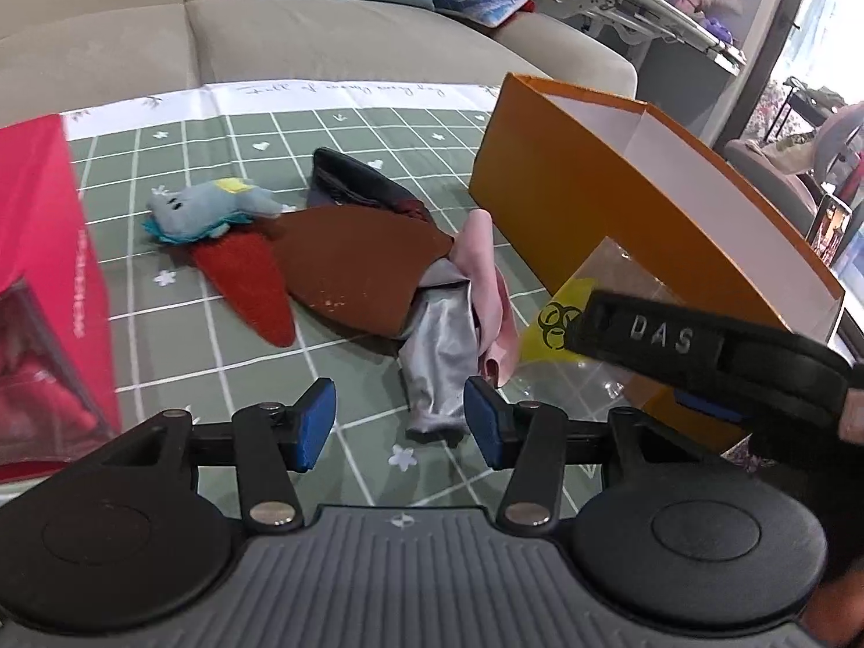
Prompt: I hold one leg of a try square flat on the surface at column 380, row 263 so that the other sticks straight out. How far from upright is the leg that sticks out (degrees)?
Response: 23

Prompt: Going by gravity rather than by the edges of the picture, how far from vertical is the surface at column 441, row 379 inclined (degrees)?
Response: 68

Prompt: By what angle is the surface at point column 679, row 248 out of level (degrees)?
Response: 88

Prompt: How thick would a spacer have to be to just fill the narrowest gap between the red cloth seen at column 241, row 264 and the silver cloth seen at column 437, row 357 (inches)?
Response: 2.4

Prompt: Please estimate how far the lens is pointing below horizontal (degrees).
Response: 48

